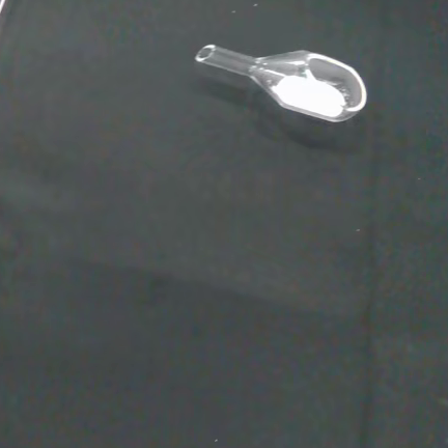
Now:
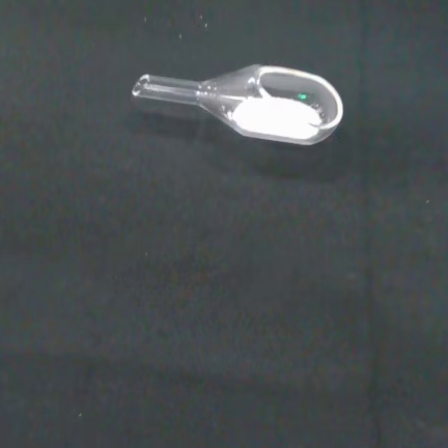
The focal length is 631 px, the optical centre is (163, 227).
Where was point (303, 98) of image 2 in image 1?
[335, 82]
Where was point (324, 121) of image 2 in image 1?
[347, 104]
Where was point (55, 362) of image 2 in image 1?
[130, 272]
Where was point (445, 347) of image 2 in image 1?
[420, 291]
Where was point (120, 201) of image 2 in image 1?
[182, 150]
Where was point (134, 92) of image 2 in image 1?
[198, 58]
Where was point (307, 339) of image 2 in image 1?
[322, 274]
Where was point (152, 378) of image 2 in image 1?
[205, 291]
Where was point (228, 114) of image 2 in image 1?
[273, 88]
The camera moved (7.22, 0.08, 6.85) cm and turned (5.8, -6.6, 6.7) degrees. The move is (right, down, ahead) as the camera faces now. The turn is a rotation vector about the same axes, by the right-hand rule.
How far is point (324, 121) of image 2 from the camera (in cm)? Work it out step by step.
Same point in image 1: (347, 104)
Lens distortion: small
Corrected for the turn = (347, 104) rotated by (-5.8, 6.6, -6.7) degrees = (413, 140)
Shift in x = 413 - 324 = 89 px
Pixels from centre = 413 - 163 = 250 px
Depth = (focal length × move right - pixels from centre × move ahead) / shift = (631 × 7.22 - 250 × 6.85) / 89 = (4555.82 - 1712.5) / 89 = 2843.32 / 89 = 31.9 cm
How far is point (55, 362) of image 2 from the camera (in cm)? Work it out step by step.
Same point in image 1: (130, 272)
Lens distortion: small
Corrected for the turn = (130, 272) rotated by (-5.8, 6.6, -6.7) degrees = (212, 336)
Shift in x = 212 - 55 = 157 px
Pixels from centre = 212 - 163 = 49 px
Depth = (focal length × move right - pixels from centre × move ahead) / shift = (631 × 7.22 - 49 × 6.85) / 157 = (4555.82 - 335.65) / 157 = 4220.17 / 157 = 26.9 cm
